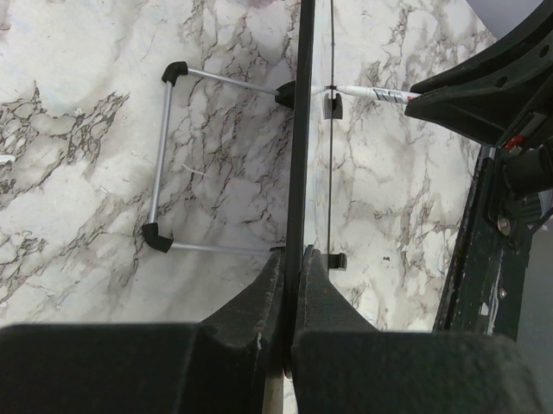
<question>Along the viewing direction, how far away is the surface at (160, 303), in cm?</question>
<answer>Its depth is about 27.5 cm.</answer>
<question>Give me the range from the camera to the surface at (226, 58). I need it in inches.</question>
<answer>The surface at (226, 58) sits about 13.9 in away.</answer>
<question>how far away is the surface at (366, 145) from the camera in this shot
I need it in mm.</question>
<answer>Maybe 414 mm.</answer>
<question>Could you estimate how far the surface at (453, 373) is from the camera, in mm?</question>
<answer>Roughly 31 mm from the viewpoint.</answer>
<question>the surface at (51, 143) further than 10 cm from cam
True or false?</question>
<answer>true</answer>
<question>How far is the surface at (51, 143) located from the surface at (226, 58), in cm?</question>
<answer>16.5 cm</answer>
